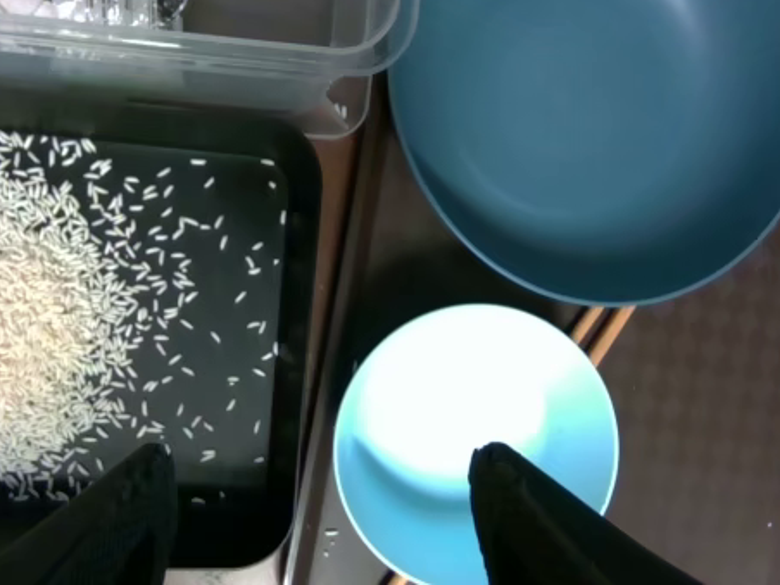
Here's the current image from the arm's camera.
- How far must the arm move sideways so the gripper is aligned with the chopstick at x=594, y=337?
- 5.7 in to the right
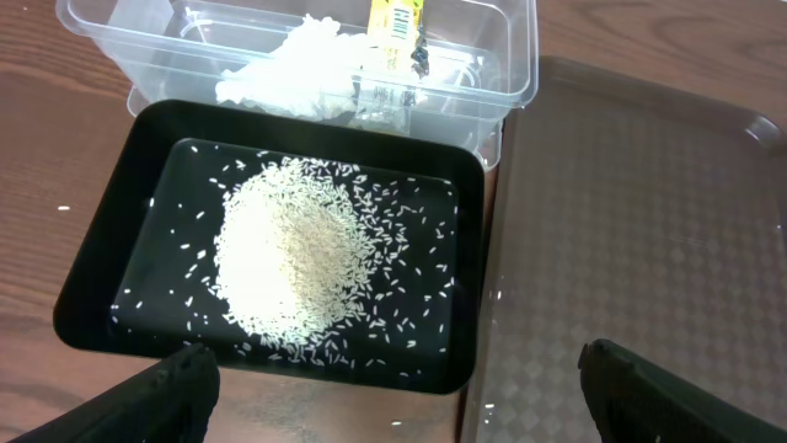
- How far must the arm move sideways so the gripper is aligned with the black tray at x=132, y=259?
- 7.9 in to the left
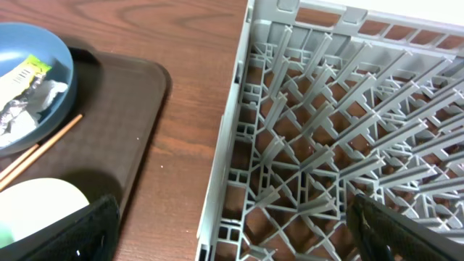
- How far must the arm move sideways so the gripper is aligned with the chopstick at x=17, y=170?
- 10.5 in to the left
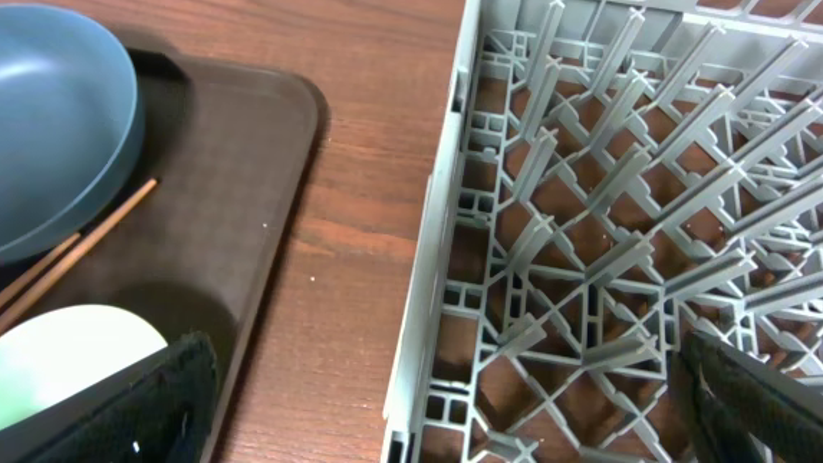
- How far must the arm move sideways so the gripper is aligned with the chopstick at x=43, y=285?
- 10.0 in to the left
